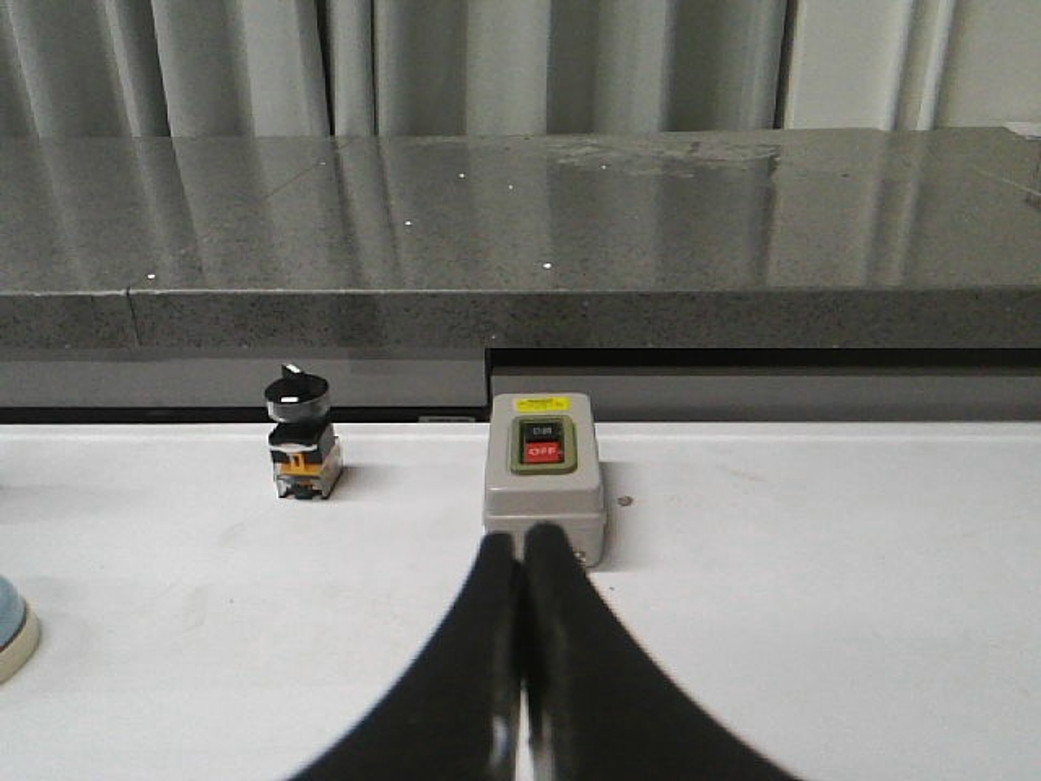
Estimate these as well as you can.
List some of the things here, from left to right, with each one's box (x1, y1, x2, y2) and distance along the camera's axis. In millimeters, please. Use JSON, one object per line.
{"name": "small black orange device", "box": [265, 364, 342, 500], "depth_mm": 441}
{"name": "gray box with red button", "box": [483, 392, 607, 566], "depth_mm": 392}

